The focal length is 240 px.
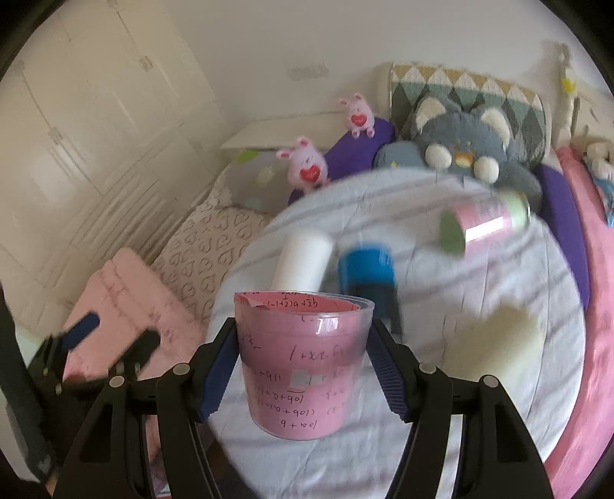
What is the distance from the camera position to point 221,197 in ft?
4.03

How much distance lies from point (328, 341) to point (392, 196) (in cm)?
33.2

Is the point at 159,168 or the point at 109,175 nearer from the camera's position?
the point at 109,175

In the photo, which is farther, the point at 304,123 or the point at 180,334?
the point at 304,123

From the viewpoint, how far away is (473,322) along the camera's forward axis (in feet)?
0.70

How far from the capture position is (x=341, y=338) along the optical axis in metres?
0.09

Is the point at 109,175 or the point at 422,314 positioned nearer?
the point at 422,314

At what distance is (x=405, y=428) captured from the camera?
0.586 ft

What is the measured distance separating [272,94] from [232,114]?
50.6cm

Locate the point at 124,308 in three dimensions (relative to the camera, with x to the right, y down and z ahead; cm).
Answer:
(-68.9, 17.3, 71.8)

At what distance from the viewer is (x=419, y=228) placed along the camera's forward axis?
0.30m

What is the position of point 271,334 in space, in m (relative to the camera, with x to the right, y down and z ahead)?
(-0.011, 0.026, 0.083)

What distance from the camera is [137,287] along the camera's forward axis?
2.680 ft

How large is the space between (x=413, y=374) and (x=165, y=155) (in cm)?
187.8

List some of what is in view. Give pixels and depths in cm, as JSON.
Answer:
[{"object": "striped white quilt", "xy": [480, 299], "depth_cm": 22.4}]

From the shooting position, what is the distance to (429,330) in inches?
9.04

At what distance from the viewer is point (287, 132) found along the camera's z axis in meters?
1.21

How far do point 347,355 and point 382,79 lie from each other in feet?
3.50
